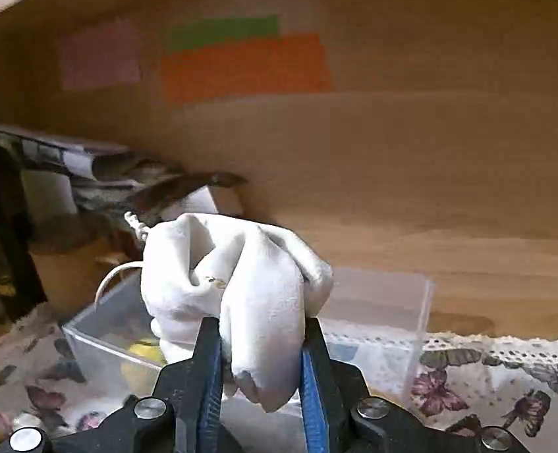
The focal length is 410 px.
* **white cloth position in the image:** x=240, y=284
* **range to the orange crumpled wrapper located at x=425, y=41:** can't see any orange crumpled wrapper
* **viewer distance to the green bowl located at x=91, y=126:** not found
